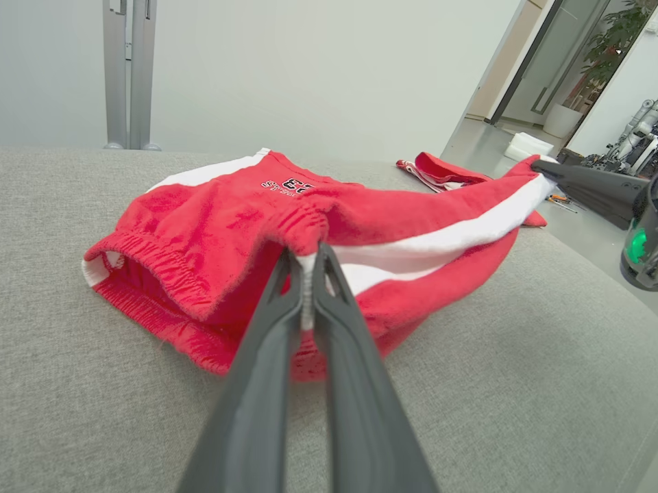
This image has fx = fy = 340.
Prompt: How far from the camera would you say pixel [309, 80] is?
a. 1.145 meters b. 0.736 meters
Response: b.

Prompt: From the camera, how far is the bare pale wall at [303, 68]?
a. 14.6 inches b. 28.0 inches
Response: b.

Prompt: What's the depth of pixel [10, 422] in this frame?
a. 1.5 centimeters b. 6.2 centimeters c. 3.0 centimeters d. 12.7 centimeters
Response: d.

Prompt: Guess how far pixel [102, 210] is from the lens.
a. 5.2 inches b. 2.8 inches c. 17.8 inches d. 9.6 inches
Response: d.

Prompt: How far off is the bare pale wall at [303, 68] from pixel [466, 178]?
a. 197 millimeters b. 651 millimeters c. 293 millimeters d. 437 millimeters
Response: d.

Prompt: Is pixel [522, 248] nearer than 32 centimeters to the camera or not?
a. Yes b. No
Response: b.

